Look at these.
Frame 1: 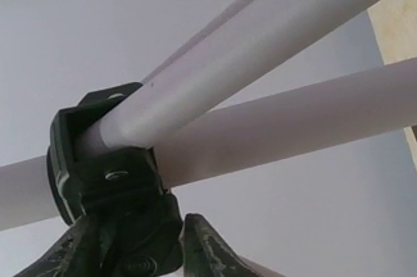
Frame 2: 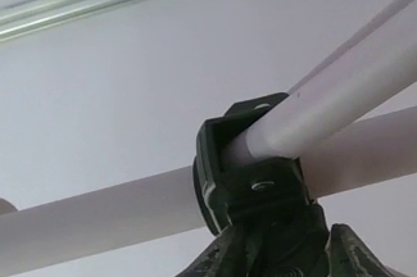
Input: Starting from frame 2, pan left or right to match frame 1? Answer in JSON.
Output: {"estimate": "right"}
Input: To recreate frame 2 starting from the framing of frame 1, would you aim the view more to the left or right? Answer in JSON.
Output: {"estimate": "left"}
